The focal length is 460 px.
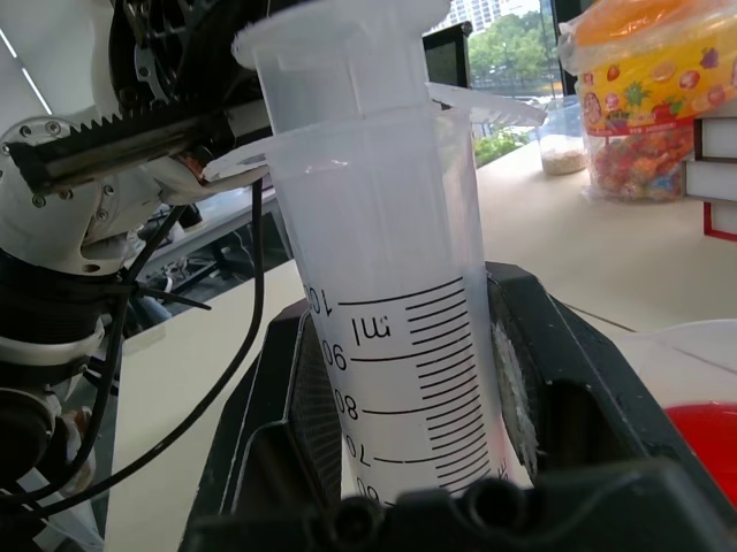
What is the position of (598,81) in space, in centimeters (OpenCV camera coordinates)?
(22.3, -18.4, 42.8)

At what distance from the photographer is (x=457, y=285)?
73 millimetres

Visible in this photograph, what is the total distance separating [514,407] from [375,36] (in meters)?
0.06

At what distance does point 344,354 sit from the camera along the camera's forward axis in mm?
75

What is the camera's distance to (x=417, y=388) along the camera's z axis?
7.4 cm

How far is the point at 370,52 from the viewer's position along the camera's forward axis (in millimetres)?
66

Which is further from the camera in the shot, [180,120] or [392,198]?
[180,120]

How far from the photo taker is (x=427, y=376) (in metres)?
0.07

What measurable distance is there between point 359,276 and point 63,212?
0.542 ft

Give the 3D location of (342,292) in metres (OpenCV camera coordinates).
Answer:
(-0.003, 0.003, 0.072)

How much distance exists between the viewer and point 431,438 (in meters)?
0.08

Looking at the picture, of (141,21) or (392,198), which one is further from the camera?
(141,21)

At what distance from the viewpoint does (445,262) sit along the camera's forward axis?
0.07 meters

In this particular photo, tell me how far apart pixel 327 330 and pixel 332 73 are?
40 mm

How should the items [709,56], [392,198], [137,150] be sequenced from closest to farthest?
[392,198] < [137,150] < [709,56]

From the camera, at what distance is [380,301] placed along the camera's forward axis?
0.230 feet

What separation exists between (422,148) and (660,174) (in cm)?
47.0

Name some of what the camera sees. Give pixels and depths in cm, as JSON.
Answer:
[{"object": "pale plunger", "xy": [335, 52], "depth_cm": 6.5}]
